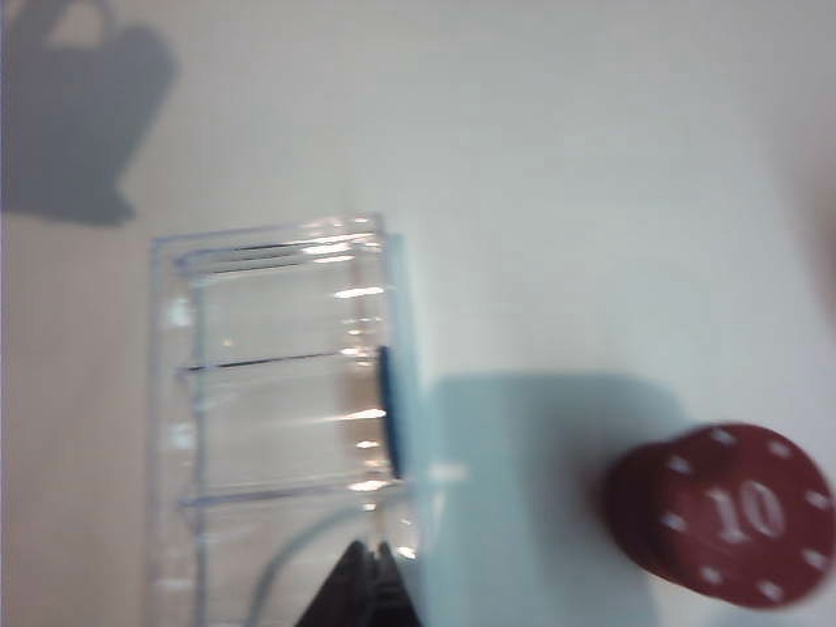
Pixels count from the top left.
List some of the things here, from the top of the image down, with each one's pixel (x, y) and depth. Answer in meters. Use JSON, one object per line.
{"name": "clear plastic tray", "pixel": [269, 452], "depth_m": 0.194}
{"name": "red poker chip stack", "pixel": [736, 514], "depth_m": 0.132}

